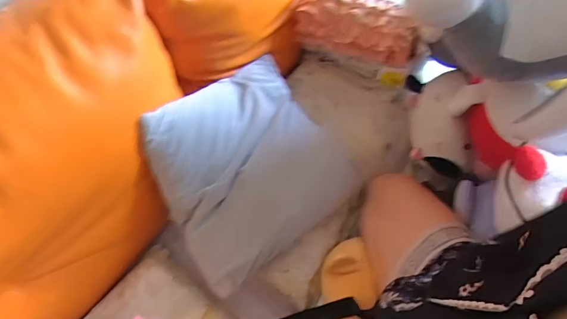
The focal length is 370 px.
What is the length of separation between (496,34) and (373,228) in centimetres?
39.6

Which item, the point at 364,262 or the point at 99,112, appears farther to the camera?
the point at 364,262

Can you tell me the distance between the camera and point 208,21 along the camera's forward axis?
27.62 inches

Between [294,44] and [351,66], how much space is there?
0.500 feet

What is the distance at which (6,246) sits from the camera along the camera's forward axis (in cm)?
51.8

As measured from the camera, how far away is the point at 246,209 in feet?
2.31

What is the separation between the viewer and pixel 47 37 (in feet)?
1.71

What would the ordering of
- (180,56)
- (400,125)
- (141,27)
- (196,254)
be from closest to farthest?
(141,27) → (196,254) → (180,56) → (400,125)

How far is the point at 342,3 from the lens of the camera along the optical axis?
0.82 metres

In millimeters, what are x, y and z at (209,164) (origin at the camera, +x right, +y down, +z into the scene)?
(-131, 9, 667)

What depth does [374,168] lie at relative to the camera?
85.6 cm

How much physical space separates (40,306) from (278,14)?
72.4 centimetres

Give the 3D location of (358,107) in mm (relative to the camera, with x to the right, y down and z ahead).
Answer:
(181, -126, 904)

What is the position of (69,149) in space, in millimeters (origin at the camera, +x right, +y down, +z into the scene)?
(-310, -15, 542)

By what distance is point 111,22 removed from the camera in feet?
1.82

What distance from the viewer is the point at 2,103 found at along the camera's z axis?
1.626 feet

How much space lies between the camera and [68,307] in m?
0.66

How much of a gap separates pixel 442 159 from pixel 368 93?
0.24 m

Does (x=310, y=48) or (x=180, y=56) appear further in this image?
(x=310, y=48)

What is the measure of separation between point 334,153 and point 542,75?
0.41 m

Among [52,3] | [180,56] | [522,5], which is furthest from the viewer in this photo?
[180,56]

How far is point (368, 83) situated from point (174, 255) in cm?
60.5

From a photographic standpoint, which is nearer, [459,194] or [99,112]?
[99,112]
